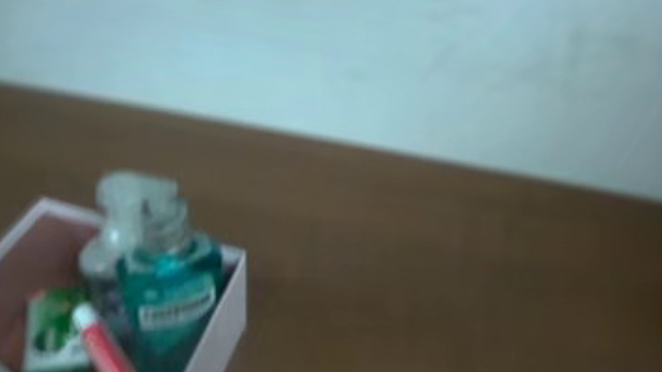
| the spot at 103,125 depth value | 75.6 centimeters |
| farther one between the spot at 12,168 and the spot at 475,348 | the spot at 12,168 |
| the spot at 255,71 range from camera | 73.5 centimeters |
